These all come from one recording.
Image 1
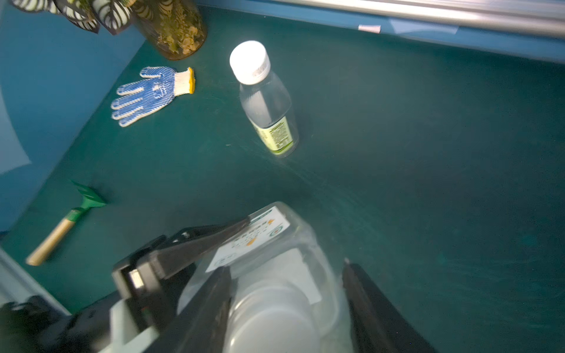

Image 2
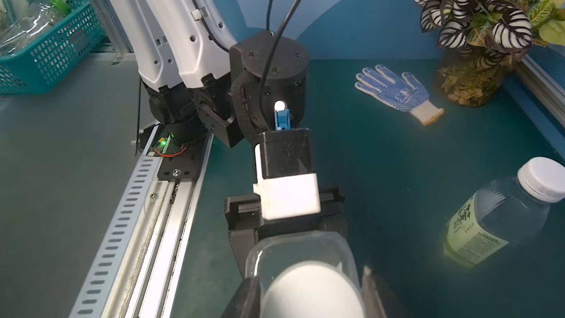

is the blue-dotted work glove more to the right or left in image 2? right
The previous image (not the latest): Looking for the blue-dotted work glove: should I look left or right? left
